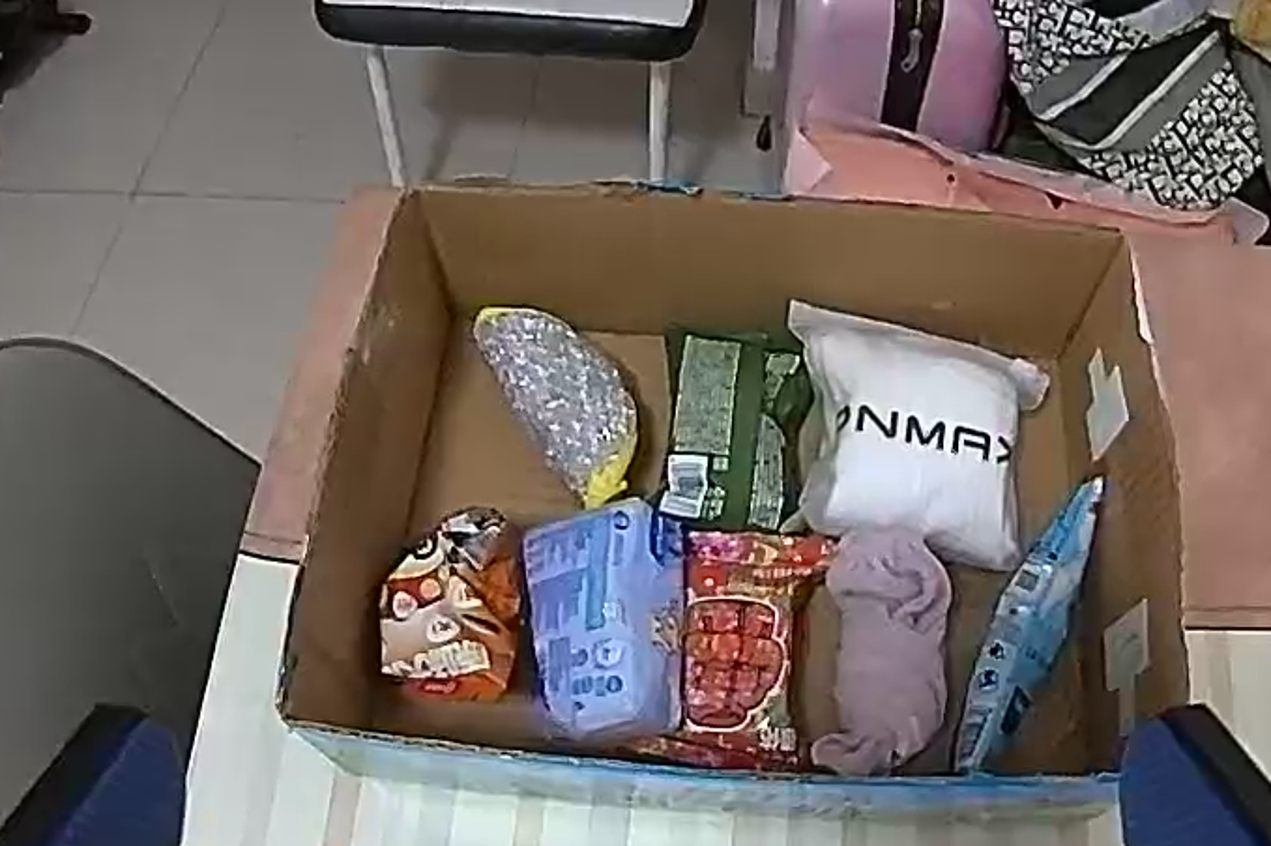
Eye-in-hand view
Is the green packet too wide to fit between gripper fingers that open to 4 cm? -> Yes
The lilac sock remains still. In the picture, must the green packet travel down or up to get to it? -> Down
